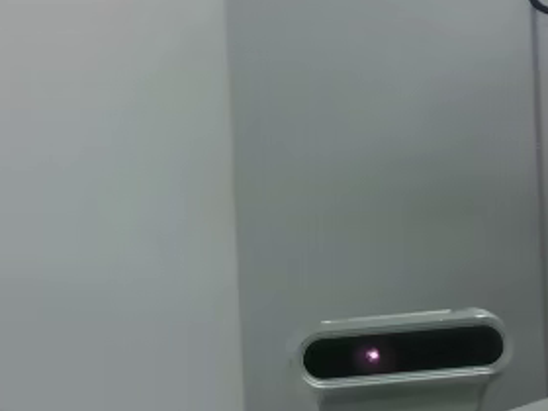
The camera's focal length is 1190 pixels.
> how far is the surface at x=547, y=233 from the surface at x=267, y=122 in real life
[m]
About 0.34 m.
> If you measured from the camera, would the surface at x=126, y=81 or the surface at x=267, y=122 be closer?
The surface at x=126, y=81.
> Tell me the distance between the camera and the surface at x=384, y=2. [m]
About 1.37 m.
> Is the surface at x=547, y=233 less than 0.6 m away from where the picture was taken?
No.
> From this vantage point, how far off is the surface at x=386, y=71? [m]
About 1.36 m.
> distance from camera to the surface at x=343, y=67? [m]
About 1.36 m.
